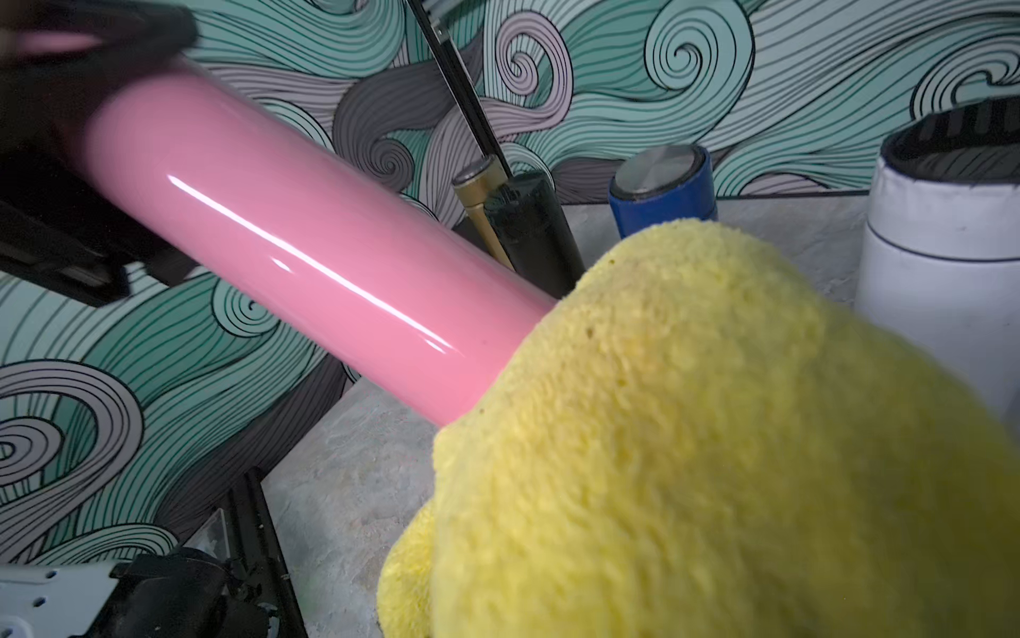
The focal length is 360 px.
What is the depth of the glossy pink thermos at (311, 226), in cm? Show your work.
Actual size: about 5.4 cm
Edges: (259, 303), (352, 166)
Apparent size = sqrt((352 - 259)^2 + (303 - 166)^2) = 166 px
Distance from the camera = focal length * actual size / apparent size = 360 * 5.4 / 166 = 11.7 cm
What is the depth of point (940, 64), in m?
0.362
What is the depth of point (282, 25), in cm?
55.5
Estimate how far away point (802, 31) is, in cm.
40.9
